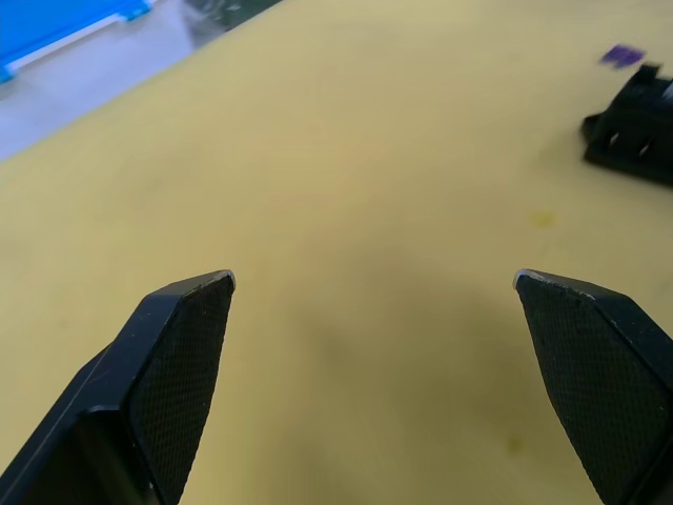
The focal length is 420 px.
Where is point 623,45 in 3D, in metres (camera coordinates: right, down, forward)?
(0.190, -0.139, 0.275)

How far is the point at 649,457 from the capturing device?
6.0cm

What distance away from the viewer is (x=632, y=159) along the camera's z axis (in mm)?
197

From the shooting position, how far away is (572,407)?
0.079 m

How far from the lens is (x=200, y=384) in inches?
3.11

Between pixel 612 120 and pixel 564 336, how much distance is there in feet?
0.542

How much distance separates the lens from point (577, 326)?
0.251 ft

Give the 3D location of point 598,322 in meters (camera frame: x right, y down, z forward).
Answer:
(0.044, 0.012, 0.071)

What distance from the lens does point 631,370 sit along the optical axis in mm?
62

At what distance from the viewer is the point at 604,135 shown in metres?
0.202

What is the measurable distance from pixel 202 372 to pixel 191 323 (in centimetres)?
1.1

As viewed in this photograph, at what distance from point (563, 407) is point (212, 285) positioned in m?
0.076

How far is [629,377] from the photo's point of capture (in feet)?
0.206

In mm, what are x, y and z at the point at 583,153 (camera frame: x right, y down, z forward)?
(130, -53, 219)

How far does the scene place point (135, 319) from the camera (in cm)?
6.8
